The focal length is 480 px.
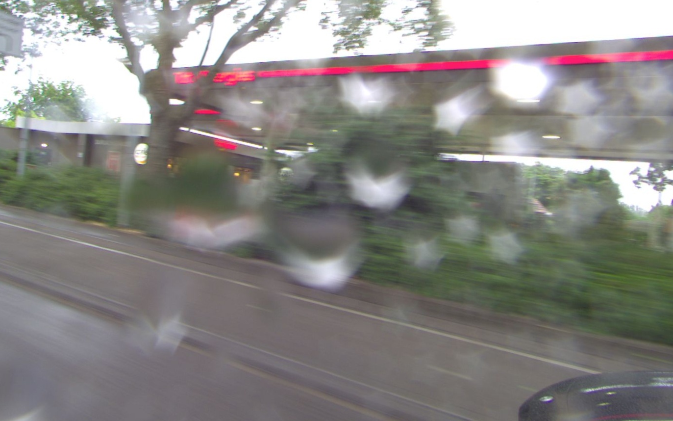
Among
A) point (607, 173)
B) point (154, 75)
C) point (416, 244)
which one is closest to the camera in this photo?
point (416, 244)

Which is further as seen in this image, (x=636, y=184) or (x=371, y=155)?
(x=636, y=184)

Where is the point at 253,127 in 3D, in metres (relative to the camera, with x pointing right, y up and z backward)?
(-5.12, 4.85, -29.26)

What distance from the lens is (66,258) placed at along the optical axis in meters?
7.39

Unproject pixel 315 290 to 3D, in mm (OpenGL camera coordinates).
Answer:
(-387, -1433, -9048)

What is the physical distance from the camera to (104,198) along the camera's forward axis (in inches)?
482

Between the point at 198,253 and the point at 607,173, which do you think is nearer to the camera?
the point at 198,253

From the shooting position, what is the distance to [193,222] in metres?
10.2

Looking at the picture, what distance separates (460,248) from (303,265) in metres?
2.86

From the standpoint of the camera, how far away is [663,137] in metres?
19.6

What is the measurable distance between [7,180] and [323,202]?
12.2 m

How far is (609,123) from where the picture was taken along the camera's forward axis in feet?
59.1

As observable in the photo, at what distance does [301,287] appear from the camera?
8.82m

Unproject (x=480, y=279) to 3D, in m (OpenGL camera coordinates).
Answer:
(2.19, -1.01, -7.56)

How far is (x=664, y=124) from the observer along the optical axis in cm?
1732

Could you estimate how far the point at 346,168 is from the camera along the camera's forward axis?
905 centimetres

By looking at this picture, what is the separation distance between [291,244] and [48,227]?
589 centimetres

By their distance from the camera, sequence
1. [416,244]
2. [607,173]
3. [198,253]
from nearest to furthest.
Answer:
[416,244]
[198,253]
[607,173]

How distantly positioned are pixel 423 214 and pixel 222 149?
27326 mm

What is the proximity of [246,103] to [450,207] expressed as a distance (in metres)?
14.4

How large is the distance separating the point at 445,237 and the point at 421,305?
136 centimetres

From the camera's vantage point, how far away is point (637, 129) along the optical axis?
18824mm

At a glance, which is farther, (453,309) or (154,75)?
(154,75)
